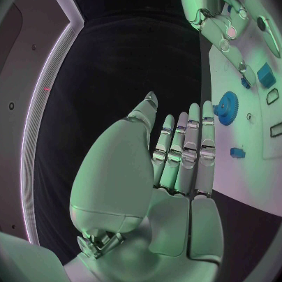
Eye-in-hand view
> Compare the spot at (68, 169) with the spot at (211, 89): which one is closer to the camera? Tell me briefly.
I'd say the spot at (211, 89).
> does the camera sit more than 10 inches from the spot at (89, 68)
Yes.
> what is distance of the spot at (107, 121) to the camera
Tell me briefly.
The camera is 23.6 inches from the spot at (107, 121).
> What distance is the spot at (92, 75) from the camera at? Tell me briefly.
It's roughly 25.4 inches from the lens.
> Tell me the distance from the camera to the spot at (135, 95). Tell me briefly.
About 23.0 inches.
> Quick one: depth of the spot at (155, 72)? Tell me briefly.
22.7 inches or so.
> For the log: distance between the spot at (135, 95) and the spot at (68, 169)? Tell me briefly.
Around 27.4 inches, point to point.
